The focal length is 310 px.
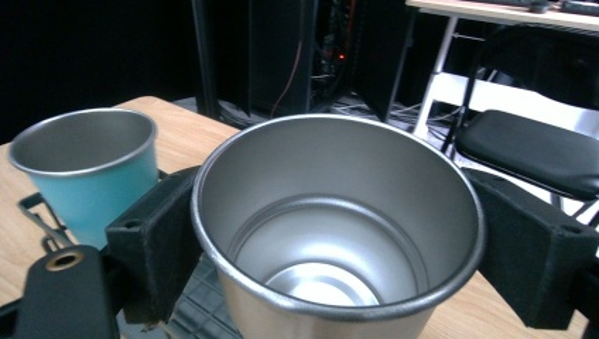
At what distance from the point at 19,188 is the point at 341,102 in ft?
6.337

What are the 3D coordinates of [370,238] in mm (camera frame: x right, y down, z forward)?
(30, 28, 127)

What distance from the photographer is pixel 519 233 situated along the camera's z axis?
70 millimetres

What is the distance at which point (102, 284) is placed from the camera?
0.171 ft

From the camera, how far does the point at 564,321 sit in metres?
0.066

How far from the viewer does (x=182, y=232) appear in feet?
0.252

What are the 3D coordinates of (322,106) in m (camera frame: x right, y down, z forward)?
(0.143, -0.375, 1.845)

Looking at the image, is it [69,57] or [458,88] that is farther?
[458,88]

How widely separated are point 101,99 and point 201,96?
435 mm

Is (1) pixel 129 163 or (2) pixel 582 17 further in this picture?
(2) pixel 582 17

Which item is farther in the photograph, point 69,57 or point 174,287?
point 69,57

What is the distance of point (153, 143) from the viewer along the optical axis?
21.5cm

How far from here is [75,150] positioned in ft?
0.771

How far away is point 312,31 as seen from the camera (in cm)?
139.2

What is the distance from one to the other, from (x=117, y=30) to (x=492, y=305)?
4.752 feet

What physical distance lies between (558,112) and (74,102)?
1980 mm

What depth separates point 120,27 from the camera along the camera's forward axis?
120.6cm
